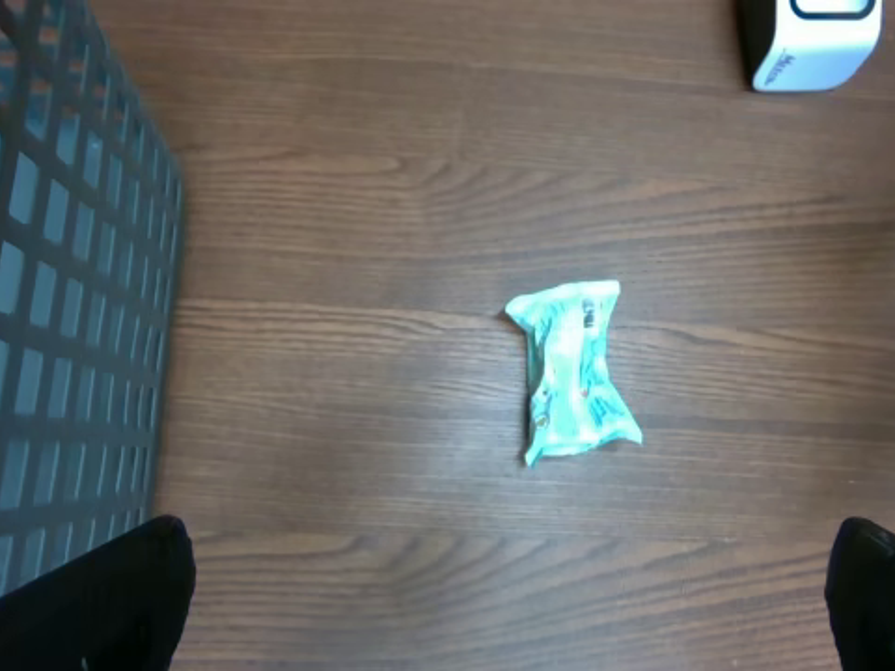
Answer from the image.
- measured fingertip distance to the grey basket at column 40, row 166 (cm): 26.0
- measured fingertip distance to the teal packet at column 582, row 418 (cm): 33.4
